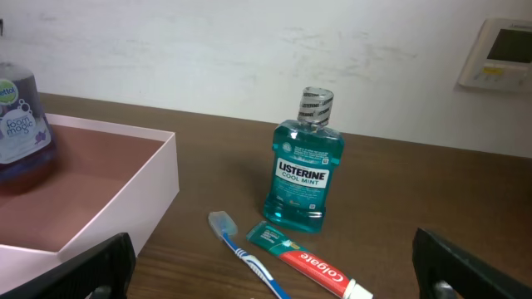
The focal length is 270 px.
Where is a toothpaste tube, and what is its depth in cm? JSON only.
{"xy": [338, 281], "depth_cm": 25.8}
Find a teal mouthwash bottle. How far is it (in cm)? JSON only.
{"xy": [307, 142], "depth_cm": 27.7}
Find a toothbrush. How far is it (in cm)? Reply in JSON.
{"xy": [220, 221], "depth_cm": 32.8}
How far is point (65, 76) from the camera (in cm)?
63.4
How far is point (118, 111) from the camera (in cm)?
60.6
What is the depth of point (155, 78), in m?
0.61
